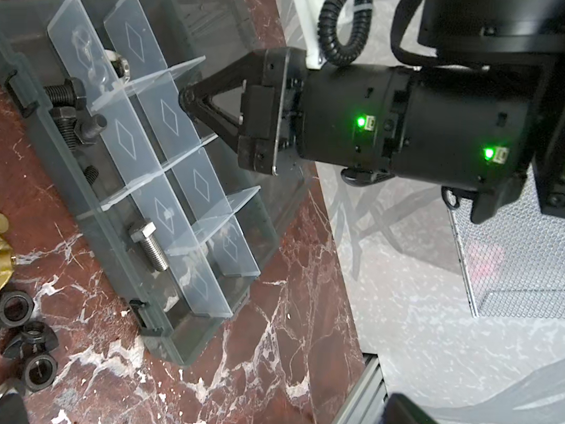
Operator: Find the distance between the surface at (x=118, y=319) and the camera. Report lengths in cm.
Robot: About 29.3 centimetres.
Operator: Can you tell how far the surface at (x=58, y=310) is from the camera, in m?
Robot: About 0.251 metres.
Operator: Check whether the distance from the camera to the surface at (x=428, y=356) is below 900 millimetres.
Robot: Yes.
